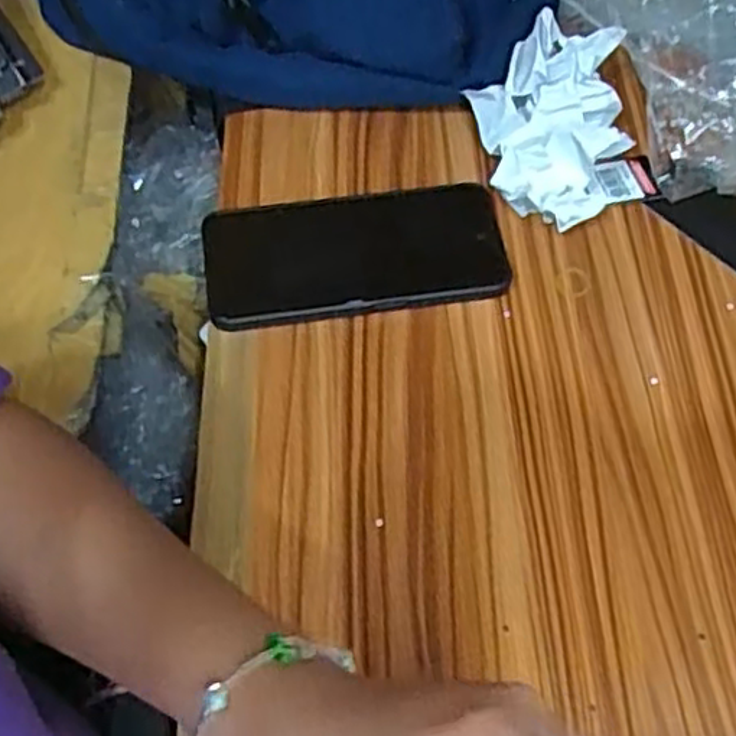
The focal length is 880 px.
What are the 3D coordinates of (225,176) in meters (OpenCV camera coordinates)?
(-0.087, -0.118, 0.540)

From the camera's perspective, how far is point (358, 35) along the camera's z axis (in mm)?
539

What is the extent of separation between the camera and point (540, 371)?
0.48 meters

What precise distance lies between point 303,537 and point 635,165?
0.32 m

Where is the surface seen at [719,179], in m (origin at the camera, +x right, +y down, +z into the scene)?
(0.188, -0.101, 0.465)

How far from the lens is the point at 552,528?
1.442 feet

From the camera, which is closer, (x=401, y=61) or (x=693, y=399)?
(x=693, y=399)

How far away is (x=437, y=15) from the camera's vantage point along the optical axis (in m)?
0.54

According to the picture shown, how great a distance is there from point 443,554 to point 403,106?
0.964 feet

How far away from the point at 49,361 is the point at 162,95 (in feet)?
0.89

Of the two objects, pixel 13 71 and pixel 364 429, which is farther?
pixel 13 71

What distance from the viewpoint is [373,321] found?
1.642ft

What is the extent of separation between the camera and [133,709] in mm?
484

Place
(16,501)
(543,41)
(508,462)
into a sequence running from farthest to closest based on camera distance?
(543,41) → (508,462) → (16,501)

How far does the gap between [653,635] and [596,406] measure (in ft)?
0.39

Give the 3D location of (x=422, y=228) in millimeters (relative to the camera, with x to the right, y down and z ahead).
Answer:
(32, -82, 514)

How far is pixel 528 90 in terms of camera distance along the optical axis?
53.3cm

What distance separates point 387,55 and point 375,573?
31.7 cm

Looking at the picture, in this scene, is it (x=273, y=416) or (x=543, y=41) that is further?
(x=543, y=41)

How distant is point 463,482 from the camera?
1.485 feet

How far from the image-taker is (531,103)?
0.54 m

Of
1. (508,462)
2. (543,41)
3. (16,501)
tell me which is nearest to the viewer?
(16,501)

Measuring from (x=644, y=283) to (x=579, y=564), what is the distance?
17.7 cm
